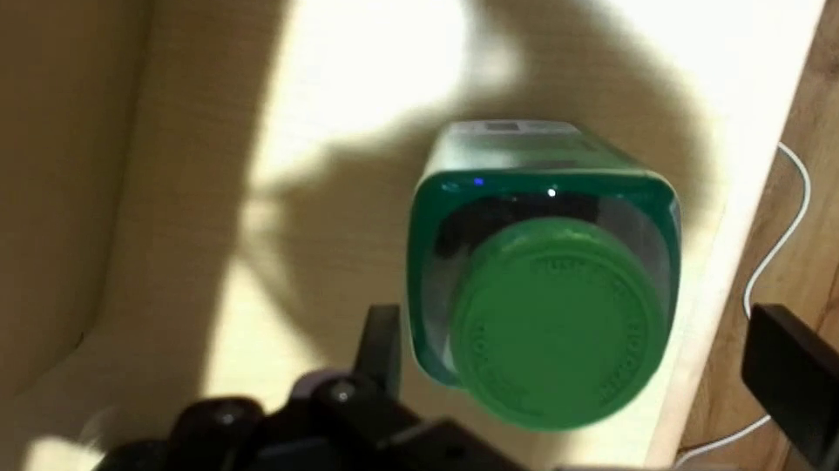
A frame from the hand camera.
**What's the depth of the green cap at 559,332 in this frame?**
I'd estimate 165 millimetres.

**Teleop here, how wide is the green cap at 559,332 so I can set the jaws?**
About 56 millimetres, judging by the image.

